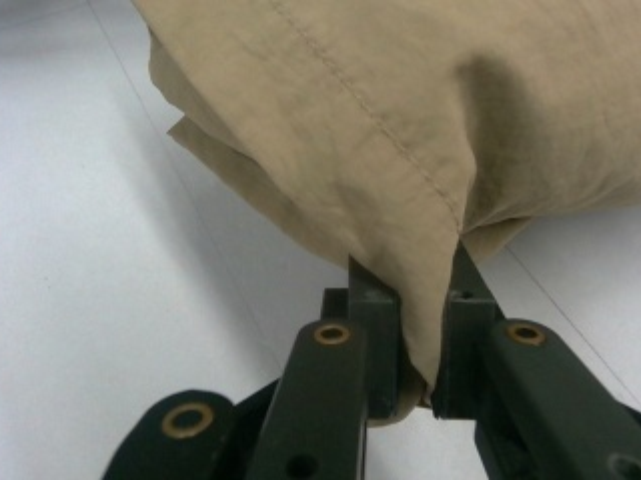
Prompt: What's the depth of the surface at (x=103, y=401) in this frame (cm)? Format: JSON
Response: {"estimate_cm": 14.1}

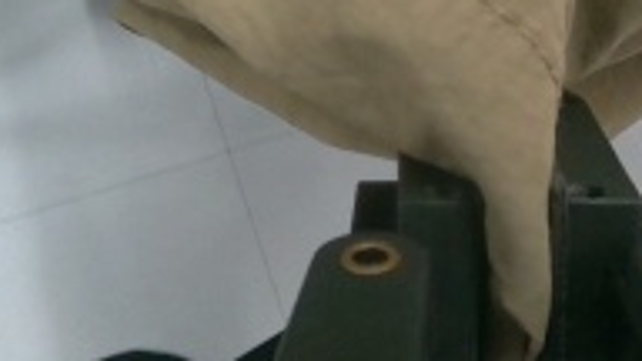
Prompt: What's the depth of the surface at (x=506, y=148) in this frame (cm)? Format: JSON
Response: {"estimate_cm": 8.1}

